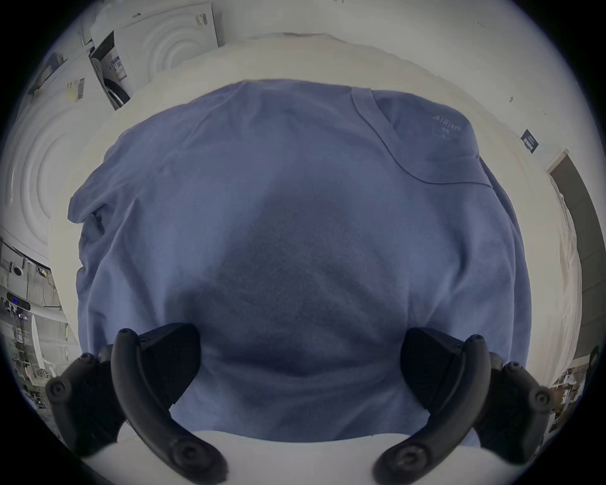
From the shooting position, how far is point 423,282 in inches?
3.43

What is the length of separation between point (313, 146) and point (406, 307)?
0.11 metres

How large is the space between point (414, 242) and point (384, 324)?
0.05 meters

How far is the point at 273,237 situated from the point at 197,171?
2.97 inches

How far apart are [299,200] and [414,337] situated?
9.4cm

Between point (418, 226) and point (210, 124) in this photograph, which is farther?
point (210, 124)

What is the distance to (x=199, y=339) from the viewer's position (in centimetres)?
8.4

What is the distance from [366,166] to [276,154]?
5.8 cm

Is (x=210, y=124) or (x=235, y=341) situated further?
(x=210, y=124)

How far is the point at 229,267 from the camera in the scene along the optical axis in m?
0.09

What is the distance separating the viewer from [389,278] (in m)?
0.09

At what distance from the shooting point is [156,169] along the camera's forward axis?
0.11 meters

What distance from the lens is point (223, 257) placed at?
95 mm

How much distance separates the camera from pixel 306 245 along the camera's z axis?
0.308 ft

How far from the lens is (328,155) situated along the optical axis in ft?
0.34

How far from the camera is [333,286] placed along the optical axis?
3.54 inches

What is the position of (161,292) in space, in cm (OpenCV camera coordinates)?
(-9.4, 3.2, 9.1)

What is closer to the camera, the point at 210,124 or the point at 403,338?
the point at 403,338

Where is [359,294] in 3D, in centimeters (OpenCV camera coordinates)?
(2.9, 2.7, 8.8)

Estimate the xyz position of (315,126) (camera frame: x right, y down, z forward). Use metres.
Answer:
(0.008, -0.082, 0.109)

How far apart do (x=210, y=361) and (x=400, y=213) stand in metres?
0.14
